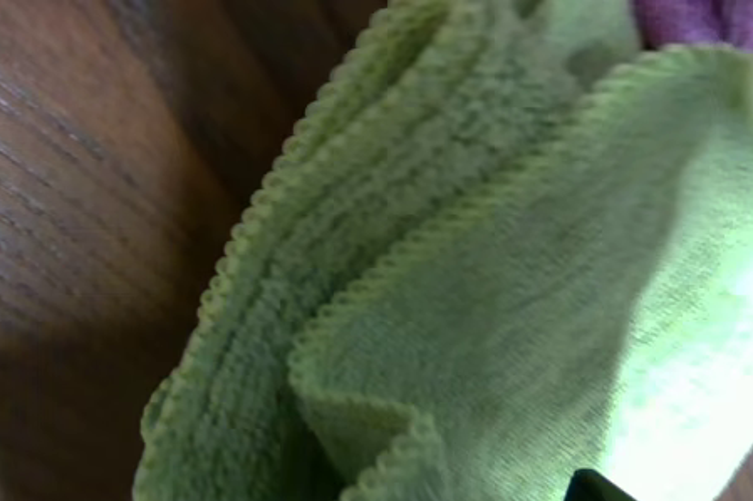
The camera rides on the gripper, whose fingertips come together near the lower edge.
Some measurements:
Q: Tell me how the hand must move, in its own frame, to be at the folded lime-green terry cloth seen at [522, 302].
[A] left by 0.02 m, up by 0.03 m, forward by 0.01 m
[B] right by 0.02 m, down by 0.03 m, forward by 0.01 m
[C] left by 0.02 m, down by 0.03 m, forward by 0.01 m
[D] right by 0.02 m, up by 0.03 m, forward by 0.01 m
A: D
